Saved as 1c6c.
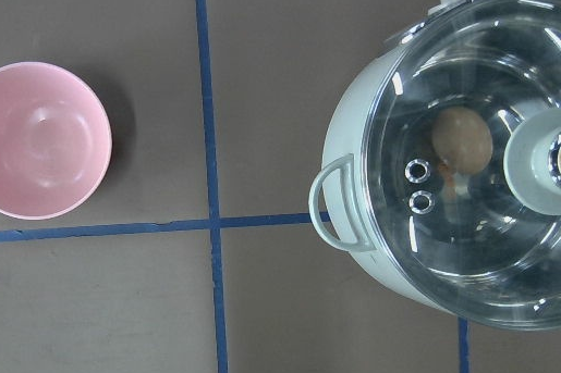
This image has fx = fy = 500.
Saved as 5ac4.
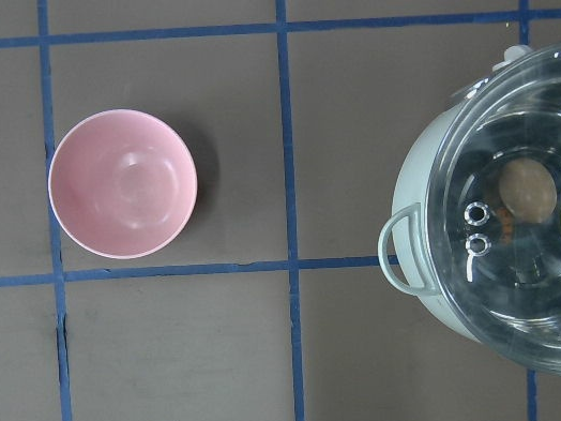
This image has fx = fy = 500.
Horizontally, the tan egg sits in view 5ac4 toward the right.
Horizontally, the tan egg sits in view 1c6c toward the right.
